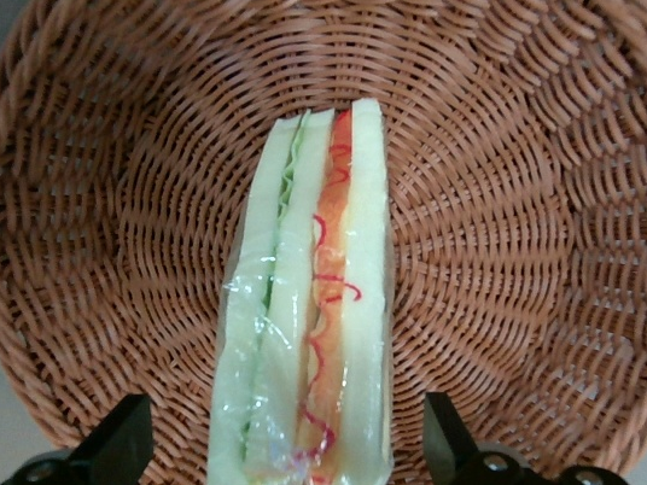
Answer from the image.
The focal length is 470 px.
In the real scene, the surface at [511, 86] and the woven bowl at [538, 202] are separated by 5 centimeters, point to point.
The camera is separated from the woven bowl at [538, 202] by 20 centimeters.
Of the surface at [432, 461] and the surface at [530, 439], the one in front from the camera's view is the surface at [432, 461].
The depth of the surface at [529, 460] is 20 centimeters.
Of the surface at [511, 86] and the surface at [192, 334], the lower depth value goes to the surface at [511, 86].
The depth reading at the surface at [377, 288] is 14 centimeters.
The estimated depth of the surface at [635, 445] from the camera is 18 centimeters.
